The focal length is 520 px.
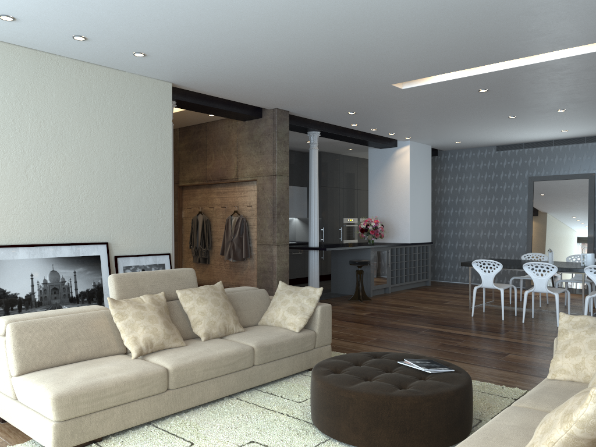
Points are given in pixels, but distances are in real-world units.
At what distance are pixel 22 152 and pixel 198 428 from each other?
10.4 feet

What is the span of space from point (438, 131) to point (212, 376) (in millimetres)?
7026

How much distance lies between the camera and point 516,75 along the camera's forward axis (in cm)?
579

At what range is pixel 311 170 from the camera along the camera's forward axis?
8.77 meters

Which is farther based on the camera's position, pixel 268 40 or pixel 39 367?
pixel 268 40

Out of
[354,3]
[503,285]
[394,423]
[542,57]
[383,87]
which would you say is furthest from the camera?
[503,285]

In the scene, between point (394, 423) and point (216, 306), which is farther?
point (216, 306)

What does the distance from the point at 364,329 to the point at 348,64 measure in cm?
321

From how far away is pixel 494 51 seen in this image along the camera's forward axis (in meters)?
4.98

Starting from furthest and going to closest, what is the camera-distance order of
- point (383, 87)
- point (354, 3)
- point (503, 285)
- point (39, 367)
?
point (503, 285)
point (383, 87)
point (354, 3)
point (39, 367)

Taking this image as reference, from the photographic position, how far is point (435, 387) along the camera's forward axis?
3057 mm

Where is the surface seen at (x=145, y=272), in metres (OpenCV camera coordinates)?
(-1.23, 0.40, 4.18)

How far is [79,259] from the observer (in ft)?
17.1

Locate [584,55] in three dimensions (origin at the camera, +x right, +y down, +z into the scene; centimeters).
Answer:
(283, -166, 510)

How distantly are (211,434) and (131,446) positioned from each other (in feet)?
1.57

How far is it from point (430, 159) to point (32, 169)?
8192 millimetres

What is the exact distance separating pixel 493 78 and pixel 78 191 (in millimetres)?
4702

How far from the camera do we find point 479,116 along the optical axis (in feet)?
26.3

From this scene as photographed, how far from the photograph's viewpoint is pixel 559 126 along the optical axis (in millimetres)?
8845

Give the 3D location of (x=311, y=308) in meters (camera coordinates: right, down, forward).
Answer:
(0.12, 0.77, 4.66)

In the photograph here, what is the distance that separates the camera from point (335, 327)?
663cm

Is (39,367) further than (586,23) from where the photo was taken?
No

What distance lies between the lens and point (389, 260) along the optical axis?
9.79 meters
